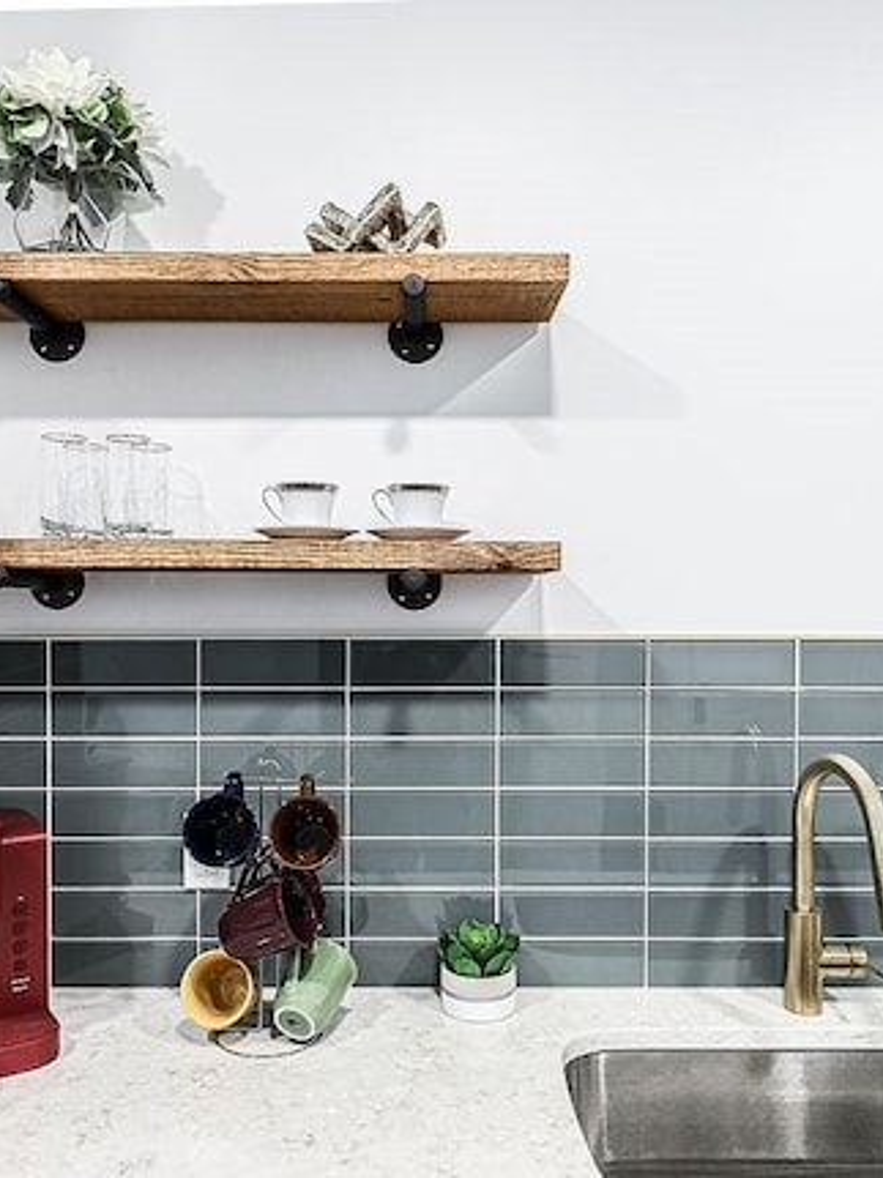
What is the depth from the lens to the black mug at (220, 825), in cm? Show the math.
Edge pixels: (229, 772), (229, 868)
True span across the view ≈ 12.2 cm
Span in the image = 868 − 772 = 96 px
Focal length ≈ 1230 px
Distance from the camera = focal length × true span / span in the image = 1230 × 12.2 / 96 = 156.3 cm
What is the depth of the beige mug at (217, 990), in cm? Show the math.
Edge pixels: (217, 948), (217, 1032)
True span across the view ≈ 10.1 cm
Span in the image = 1032 − 948 = 84 px
Distance from the camera = focal length × true span / span in the image = 1230 × 10.1 / 84 = 147.9 cm
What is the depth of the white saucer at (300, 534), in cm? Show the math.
Edge pixels: (255, 531), (356, 533)
True span across the view ≈ 11.9 cm
Span in the image = √((356 − 255)² + (533 − 531)²) = 101 px
Distance from the camera = focal length × true span / span in the image = 1230 × 11.9 / 101 = 144.9 cm
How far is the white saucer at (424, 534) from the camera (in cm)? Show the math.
Edge pixels: (366, 531), (470, 531)
True span across the view ≈ 12.3 cm
Span in the image = 470 − 366 = 104 px
Distance from the camera = focal length × true span / span in the image = 1230 × 12.3 / 104 = 145.5 cm
